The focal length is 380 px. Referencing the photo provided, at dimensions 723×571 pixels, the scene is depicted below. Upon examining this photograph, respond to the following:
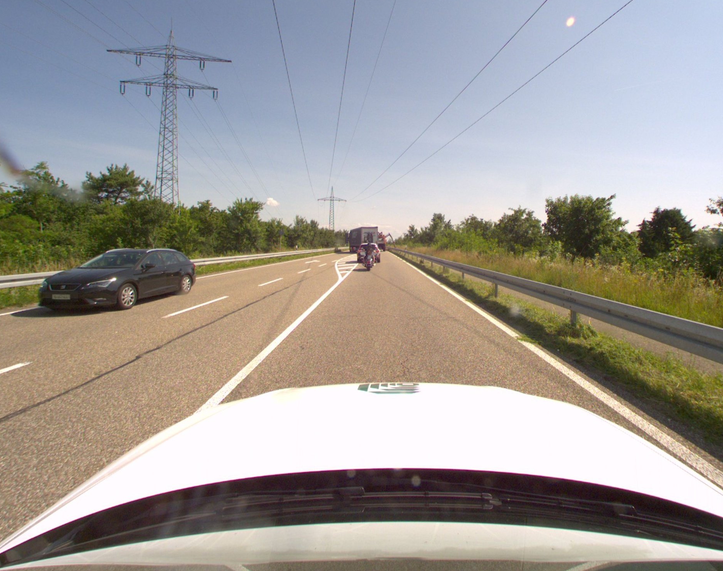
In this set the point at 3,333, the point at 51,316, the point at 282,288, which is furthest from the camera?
the point at 282,288

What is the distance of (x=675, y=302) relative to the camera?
310 inches

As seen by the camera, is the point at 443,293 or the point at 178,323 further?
the point at 443,293

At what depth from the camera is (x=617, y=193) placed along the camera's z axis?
84.1 feet

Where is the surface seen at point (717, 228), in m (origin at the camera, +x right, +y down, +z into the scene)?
(10.36, -1.61, 10.17)

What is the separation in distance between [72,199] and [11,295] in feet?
105

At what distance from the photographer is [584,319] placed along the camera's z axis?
585cm

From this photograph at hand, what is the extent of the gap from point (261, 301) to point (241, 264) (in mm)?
15120

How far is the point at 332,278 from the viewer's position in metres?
16.3

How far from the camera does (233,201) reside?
1494 inches

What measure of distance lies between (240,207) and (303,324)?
32.9 m

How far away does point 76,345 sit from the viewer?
612 cm

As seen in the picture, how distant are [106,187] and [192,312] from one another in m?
49.8

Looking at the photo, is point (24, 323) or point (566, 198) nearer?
point (24, 323)

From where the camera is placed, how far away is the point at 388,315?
7.89 m

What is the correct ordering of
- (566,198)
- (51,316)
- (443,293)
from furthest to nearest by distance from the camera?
(566,198) > (443,293) > (51,316)

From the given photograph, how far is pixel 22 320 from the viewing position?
8.15 metres

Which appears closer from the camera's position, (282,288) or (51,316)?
(51,316)

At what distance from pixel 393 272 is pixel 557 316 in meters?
12.0

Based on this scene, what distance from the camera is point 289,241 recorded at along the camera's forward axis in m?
61.4

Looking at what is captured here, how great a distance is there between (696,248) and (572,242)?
17.6m

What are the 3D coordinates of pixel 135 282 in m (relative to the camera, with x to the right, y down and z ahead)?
(-5.60, -0.11, 9.79)

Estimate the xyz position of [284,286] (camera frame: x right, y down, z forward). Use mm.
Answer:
(-2732, -21, 13750)
